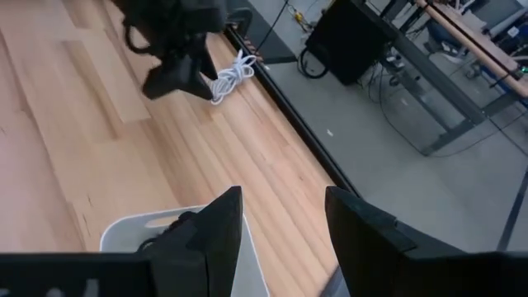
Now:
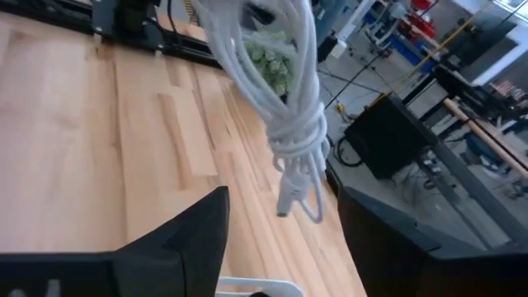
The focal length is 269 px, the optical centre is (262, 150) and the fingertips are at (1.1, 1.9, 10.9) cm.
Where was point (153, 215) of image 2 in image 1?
[89, 170]
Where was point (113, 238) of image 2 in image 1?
[49, 200]
